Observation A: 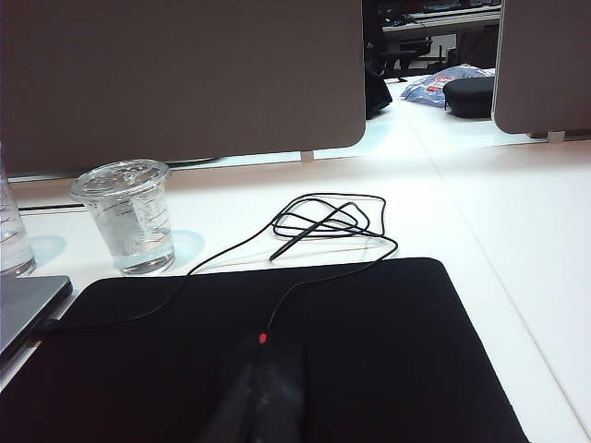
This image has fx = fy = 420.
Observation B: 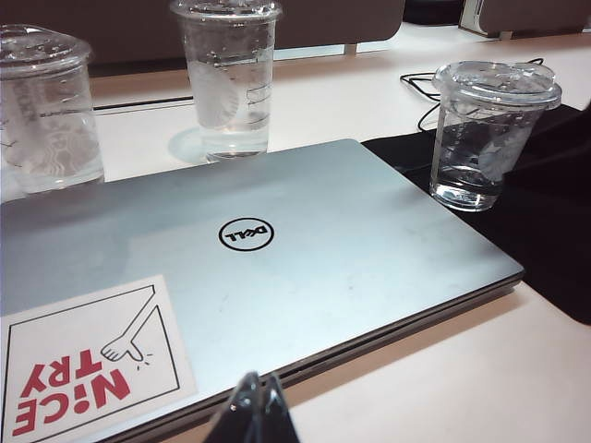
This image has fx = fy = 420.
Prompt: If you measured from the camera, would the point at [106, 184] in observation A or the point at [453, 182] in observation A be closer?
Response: the point at [106, 184] in observation A

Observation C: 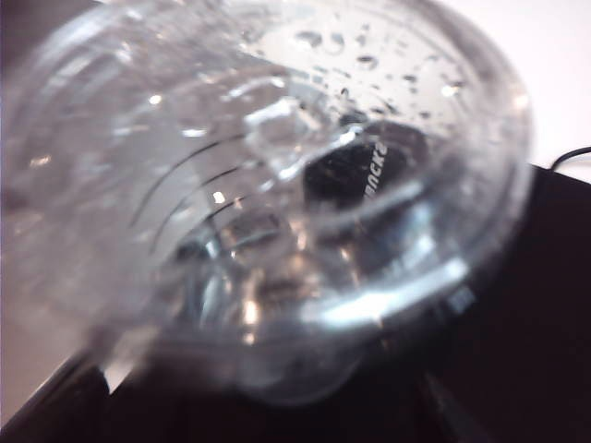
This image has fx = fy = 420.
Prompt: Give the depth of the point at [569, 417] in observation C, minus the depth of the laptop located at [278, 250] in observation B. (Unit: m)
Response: -0.158 m

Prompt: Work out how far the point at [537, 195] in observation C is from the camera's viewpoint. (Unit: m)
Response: approx. 0.193 m

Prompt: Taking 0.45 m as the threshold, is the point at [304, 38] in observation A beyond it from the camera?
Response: yep

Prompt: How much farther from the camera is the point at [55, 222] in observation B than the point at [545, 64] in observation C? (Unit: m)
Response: 0.056 m

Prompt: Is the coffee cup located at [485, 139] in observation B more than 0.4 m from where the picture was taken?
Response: nope

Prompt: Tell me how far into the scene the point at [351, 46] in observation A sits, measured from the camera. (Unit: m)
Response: approx. 0.634 m

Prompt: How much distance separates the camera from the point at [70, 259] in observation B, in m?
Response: approx. 0.280 m

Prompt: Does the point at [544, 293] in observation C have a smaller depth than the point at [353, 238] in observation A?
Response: yep

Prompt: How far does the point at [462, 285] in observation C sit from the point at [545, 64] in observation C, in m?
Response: approx. 0.174 m

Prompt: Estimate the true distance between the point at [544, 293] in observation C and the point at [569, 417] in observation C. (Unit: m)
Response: approx. 0.045 m

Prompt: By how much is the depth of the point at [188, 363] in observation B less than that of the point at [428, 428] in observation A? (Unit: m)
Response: 0.037 m

